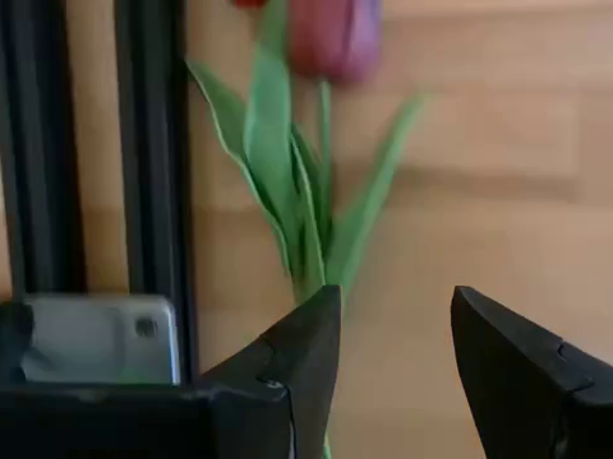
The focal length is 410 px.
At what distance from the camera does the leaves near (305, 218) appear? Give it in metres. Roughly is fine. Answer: Around 0.17 metres.
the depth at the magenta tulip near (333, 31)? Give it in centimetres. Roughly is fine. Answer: Around 15 centimetres.
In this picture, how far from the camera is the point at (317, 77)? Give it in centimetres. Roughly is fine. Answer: Around 16 centimetres.
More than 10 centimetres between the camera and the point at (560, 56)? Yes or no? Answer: Yes.
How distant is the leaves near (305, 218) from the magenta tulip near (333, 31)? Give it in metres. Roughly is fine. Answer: Around 0.07 metres.
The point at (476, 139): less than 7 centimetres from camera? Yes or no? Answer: No.
